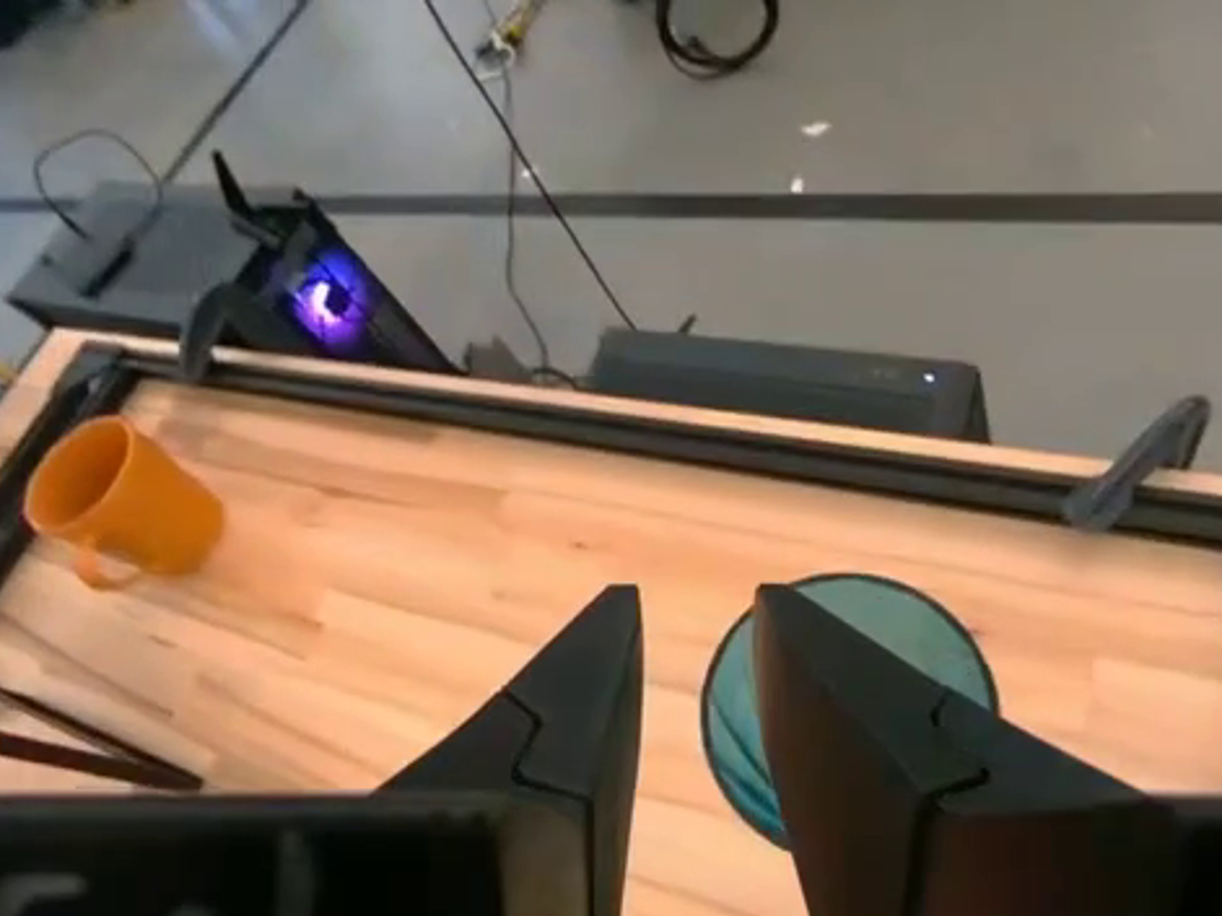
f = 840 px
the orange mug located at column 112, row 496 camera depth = 538 millimeters.
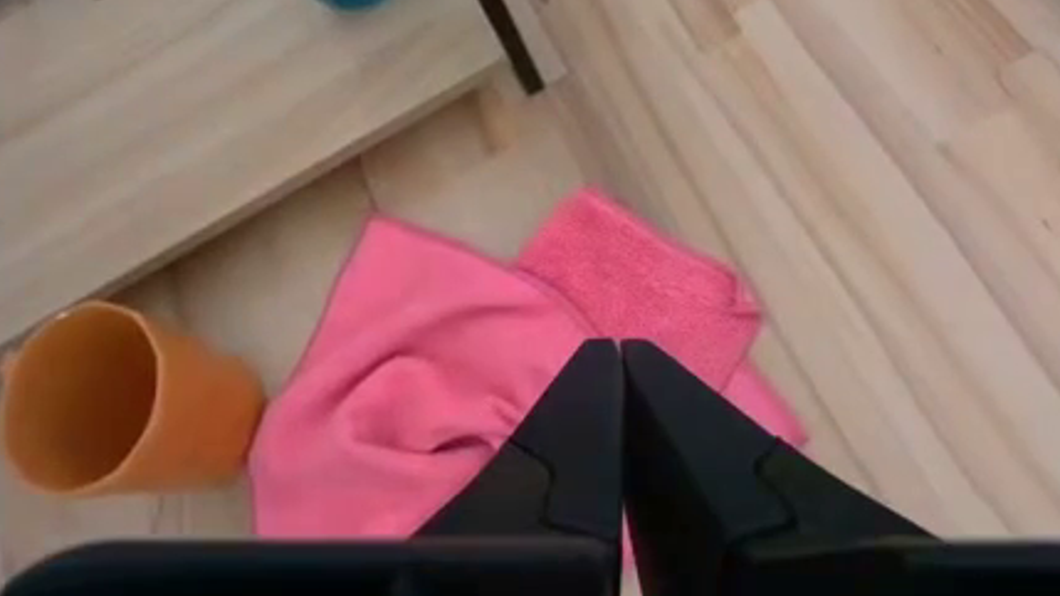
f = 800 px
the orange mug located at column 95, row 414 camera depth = 406 millimeters.
